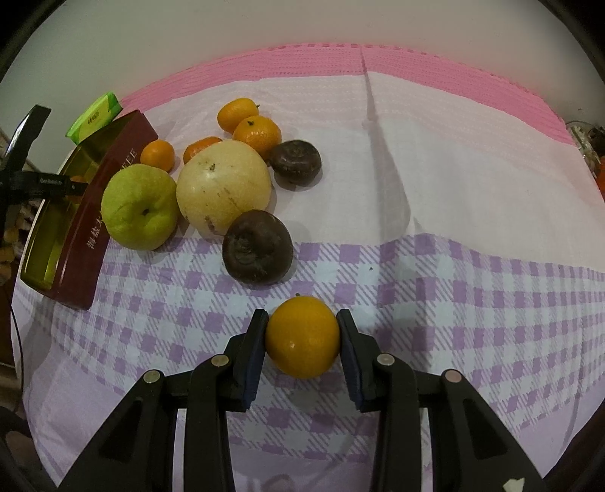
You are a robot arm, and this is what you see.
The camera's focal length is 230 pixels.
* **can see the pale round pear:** yes
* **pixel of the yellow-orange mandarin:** [301, 337]
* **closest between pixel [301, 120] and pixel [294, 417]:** pixel [294, 417]
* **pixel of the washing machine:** can't see any washing machine
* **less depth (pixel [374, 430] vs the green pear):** pixel [374, 430]
